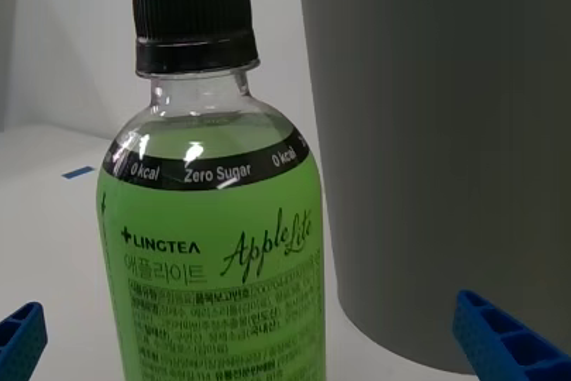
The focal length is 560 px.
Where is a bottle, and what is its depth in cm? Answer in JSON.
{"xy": [210, 225], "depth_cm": 12.7}
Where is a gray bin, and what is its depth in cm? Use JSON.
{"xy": [450, 89], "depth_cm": 23.7}
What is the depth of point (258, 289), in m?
0.135
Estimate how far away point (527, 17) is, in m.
0.214
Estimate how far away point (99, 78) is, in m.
0.746
